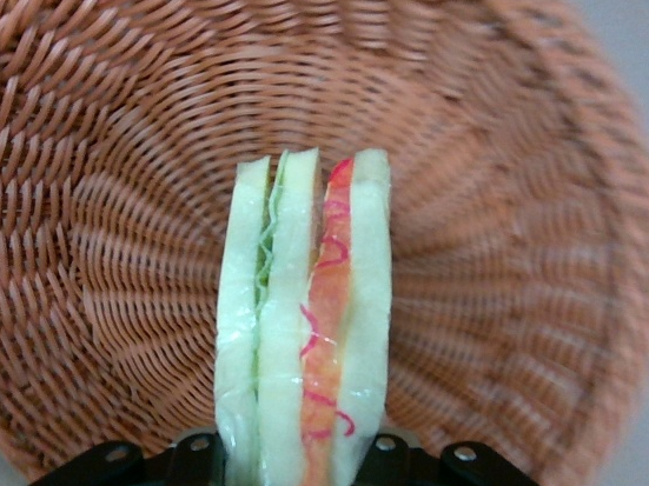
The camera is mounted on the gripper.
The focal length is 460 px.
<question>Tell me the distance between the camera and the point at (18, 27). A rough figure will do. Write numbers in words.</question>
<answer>One hundred seventy millimetres.</answer>
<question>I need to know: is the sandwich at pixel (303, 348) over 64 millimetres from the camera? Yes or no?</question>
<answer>Yes.</answer>
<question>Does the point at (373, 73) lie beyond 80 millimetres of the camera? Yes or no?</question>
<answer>Yes.</answer>
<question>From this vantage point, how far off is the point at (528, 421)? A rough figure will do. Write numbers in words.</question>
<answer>One hundred ninety-four millimetres.</answer>
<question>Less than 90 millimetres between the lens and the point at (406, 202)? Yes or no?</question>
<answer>No.</answer>
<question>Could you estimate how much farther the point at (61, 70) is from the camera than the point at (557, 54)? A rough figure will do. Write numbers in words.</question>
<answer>Forty-one millimetres.</answer>
